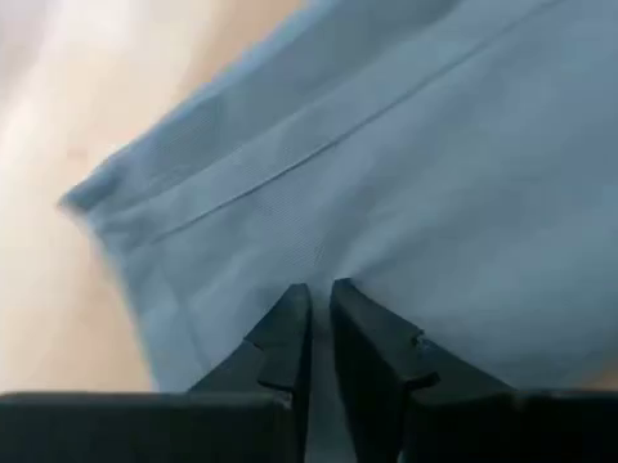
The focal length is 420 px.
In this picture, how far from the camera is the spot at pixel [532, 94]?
0.108 m
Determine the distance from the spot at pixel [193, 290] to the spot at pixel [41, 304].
0.063 m
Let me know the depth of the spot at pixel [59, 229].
0.147 m
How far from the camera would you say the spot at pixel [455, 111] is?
0.113 m
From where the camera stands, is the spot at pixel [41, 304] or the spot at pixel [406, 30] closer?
The spot at pixel [406, 30]
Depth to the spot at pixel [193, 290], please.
0.128 m
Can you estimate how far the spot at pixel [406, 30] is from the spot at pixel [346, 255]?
0.065 m
